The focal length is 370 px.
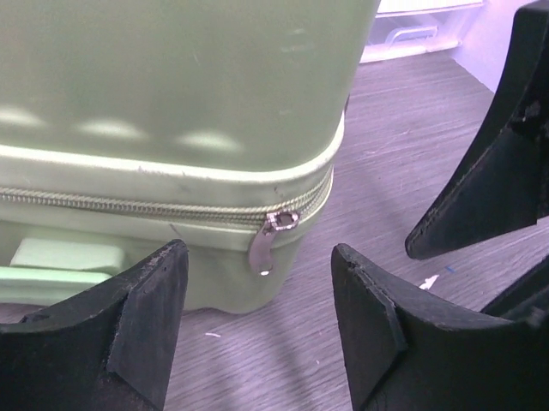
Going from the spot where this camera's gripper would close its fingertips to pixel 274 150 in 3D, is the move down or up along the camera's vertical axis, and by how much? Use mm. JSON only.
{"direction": "up", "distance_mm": 37}

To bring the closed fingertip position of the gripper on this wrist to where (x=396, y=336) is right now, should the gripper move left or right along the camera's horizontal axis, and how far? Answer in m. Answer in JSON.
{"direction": "right", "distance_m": 0.032}

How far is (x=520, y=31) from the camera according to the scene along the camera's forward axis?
0.151m

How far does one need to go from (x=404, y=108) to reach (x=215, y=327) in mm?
335

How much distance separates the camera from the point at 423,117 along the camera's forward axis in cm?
43.3

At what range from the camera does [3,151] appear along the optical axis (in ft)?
0.384

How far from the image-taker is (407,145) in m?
0.397

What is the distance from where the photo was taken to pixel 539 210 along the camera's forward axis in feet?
0.596

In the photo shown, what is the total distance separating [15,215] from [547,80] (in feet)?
0.720

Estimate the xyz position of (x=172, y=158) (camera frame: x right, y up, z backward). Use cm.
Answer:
(-3.4, 1.5, -12.2)

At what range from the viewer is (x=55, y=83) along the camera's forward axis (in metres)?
0.102

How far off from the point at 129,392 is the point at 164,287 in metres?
0.034

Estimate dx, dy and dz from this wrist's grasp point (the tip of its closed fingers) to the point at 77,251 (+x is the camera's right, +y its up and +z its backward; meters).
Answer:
(-0.080, -0.001, -0.011)

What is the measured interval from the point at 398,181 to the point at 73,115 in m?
0.307

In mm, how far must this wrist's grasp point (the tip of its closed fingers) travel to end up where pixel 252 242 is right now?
5

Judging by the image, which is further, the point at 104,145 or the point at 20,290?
the point at 20,290

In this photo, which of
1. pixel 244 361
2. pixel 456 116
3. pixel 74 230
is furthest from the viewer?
pixel 456 116

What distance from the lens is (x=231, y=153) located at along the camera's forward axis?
0.121 m

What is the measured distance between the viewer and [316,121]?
121 millimetres

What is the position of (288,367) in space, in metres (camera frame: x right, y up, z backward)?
(0.009, -0.104, -0.236)

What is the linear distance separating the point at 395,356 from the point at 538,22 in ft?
0.468

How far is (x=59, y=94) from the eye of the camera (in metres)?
0.105

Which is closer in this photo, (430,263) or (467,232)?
(467,232)

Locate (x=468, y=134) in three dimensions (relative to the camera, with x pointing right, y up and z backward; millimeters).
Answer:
(222, 82, -427)

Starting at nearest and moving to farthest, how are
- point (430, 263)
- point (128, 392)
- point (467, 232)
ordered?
1. point (128, 392)
2. point (467, 232)
3. point (430, 263)
